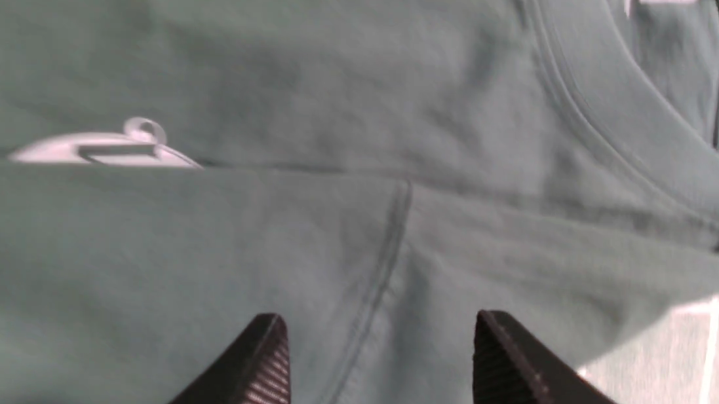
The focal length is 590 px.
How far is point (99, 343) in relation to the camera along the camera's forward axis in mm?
166

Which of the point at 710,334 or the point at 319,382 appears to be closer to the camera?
the point at 319,382

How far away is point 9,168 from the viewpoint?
0.518ft

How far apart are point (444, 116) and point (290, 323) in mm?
78

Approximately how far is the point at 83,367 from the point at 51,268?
2.9 centimetres

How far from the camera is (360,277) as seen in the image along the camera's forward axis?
17.9 centimetres

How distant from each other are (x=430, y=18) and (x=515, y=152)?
0.049 meters

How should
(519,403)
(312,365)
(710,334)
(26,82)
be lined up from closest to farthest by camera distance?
(519,403) < (26,82) < (312,365) < (710,334)

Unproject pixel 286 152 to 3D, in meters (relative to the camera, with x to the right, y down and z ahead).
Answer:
(-0.021, -0.014, 0.172)

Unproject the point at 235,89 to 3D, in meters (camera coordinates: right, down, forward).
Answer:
(-0.035, -0.032, 0.168)

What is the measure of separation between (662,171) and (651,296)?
1.64 inches

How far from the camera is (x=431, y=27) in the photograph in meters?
0.178

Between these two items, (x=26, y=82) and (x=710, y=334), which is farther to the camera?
(x=710, y=334)

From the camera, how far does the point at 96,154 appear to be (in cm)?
16.2

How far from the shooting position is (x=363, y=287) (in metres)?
0.179

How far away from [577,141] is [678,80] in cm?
3.8

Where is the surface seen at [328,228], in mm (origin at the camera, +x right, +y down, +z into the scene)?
(-9, 8, 176)

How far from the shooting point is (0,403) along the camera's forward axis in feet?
0.531

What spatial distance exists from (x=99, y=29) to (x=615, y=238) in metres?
0.165

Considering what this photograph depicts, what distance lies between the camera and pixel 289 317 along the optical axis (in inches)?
6.93

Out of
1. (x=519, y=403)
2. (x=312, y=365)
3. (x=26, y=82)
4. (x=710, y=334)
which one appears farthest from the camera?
(x=710, y=334)

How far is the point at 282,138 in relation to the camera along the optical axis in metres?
0.171
